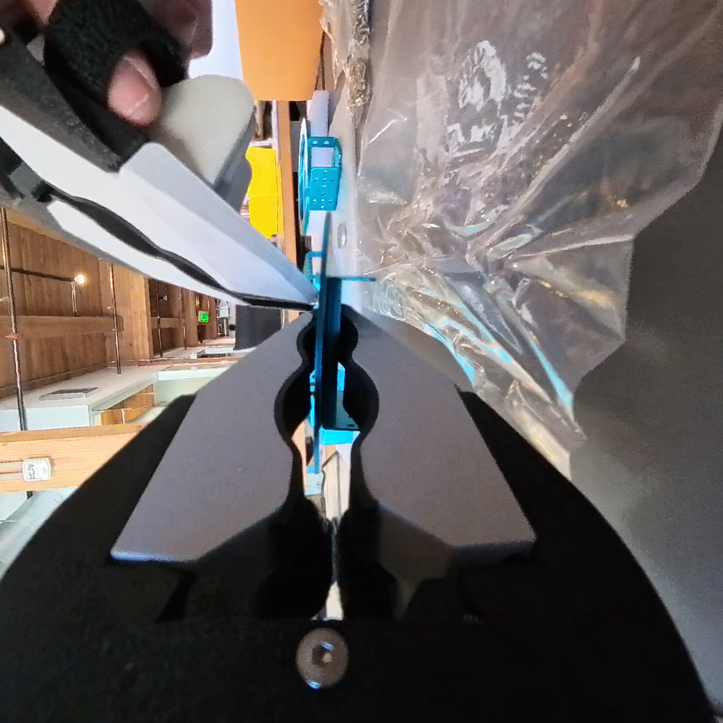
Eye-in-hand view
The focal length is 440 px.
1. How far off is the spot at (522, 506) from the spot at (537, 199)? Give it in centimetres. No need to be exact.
It's about 8 cm.
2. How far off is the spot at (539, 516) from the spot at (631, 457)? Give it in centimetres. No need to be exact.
It's about 4 cm.
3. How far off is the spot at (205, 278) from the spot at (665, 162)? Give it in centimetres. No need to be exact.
It's about 12 cm.
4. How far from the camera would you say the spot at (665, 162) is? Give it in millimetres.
The camera is 84 mm from the spot at (665, 162).
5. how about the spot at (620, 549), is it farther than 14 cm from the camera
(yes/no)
No
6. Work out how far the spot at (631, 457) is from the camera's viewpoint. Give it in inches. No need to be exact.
Looks like 4 in.
